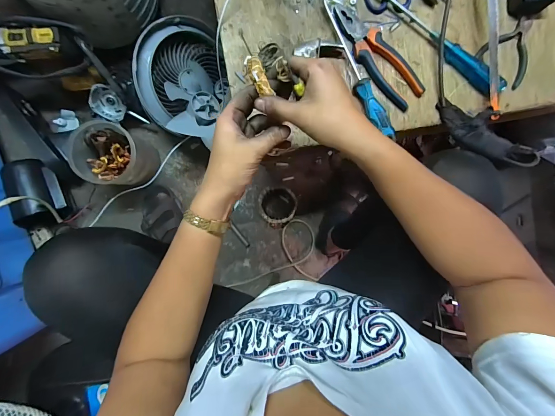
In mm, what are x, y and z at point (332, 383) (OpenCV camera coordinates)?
(40, 129, 208)

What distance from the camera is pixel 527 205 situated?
0.679 metres

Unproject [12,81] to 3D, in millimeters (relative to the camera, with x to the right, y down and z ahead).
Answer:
(-657, -314, 702)

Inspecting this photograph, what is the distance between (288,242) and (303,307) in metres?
0.492

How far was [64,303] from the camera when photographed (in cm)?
32.3

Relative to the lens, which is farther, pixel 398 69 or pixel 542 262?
pixel 542 262

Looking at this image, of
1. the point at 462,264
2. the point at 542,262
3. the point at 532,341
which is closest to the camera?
the point at 532,341

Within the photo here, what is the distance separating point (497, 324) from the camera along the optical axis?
10.14 inches

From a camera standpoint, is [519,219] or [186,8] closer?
[519,219]

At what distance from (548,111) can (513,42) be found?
22.3cm

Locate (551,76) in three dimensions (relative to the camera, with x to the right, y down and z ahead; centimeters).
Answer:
(45.8, -22.0, 47.2)

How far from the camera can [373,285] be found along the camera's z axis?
534 millimetres

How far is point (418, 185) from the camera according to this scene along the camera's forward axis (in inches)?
11.23

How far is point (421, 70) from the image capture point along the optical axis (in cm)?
46.4

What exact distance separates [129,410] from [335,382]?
0.181m

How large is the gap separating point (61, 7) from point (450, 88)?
0.736 m

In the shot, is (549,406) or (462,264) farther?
(462,264)

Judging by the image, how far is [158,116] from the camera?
624mm

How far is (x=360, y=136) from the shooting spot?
0.277 metres

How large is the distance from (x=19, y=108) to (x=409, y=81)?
2.844 feet

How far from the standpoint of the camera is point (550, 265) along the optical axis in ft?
2.170

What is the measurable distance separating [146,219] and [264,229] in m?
0.318

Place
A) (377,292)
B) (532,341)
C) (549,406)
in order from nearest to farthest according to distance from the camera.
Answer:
(549,406) < (532,341) < (377,292)
